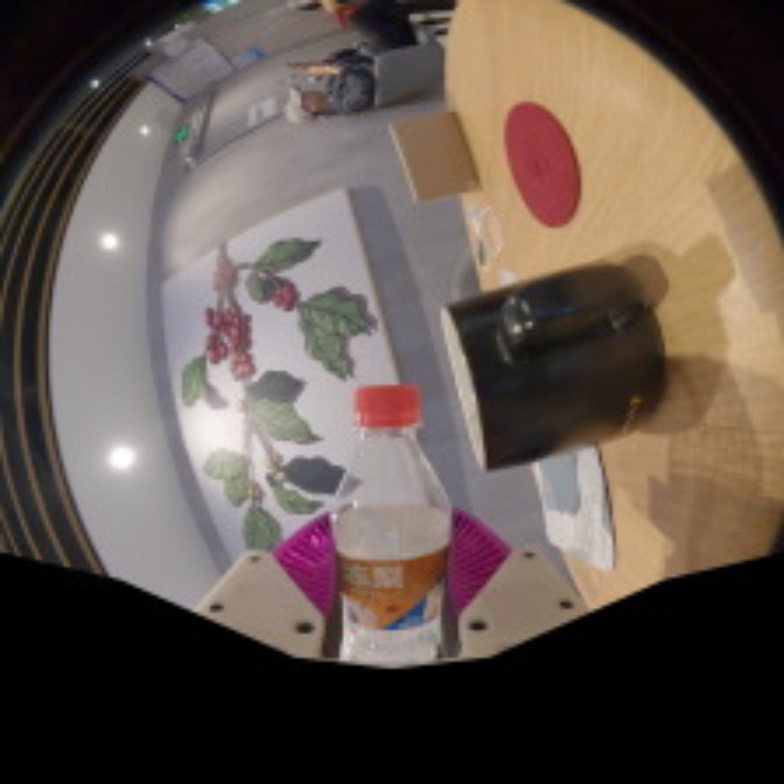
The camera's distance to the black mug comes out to 9.2 centimeters.
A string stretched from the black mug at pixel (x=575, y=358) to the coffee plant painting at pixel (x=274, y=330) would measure 133.4 centimeters.
